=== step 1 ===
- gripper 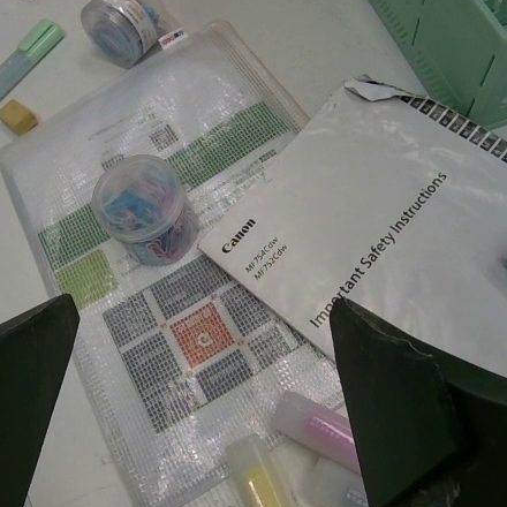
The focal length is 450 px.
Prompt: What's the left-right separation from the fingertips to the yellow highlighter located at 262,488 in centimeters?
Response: 2.9cm to the right

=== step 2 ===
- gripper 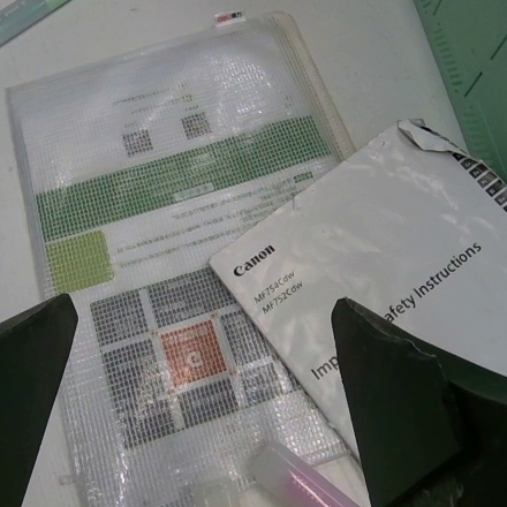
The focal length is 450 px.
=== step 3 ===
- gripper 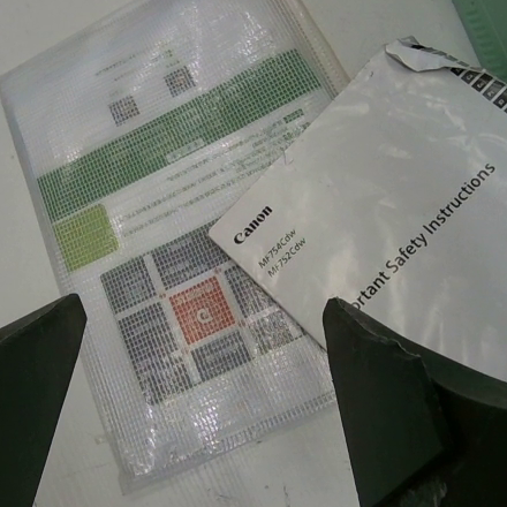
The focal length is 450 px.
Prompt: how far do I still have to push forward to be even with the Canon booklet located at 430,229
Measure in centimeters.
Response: About 9.5cm

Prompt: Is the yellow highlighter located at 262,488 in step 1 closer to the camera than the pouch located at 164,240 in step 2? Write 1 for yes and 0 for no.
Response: 1

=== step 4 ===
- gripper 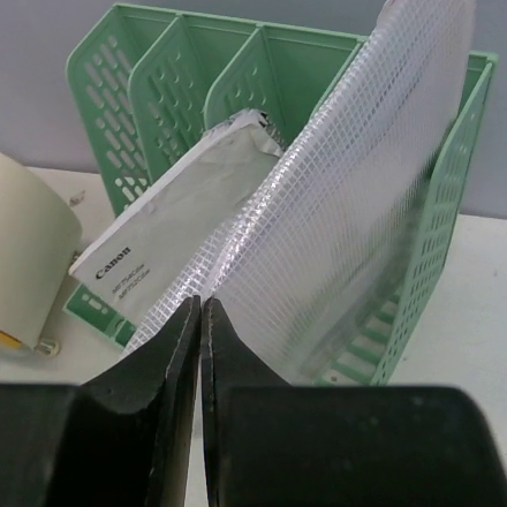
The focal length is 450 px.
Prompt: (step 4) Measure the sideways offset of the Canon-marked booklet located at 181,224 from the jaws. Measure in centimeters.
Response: 2.4cm to the left

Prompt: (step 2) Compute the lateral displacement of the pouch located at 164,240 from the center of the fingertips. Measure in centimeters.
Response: 3.3cm to the left

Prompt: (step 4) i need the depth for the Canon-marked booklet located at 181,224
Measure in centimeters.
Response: About 32.6cm

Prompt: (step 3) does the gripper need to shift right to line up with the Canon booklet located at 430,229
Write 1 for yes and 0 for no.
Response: 1

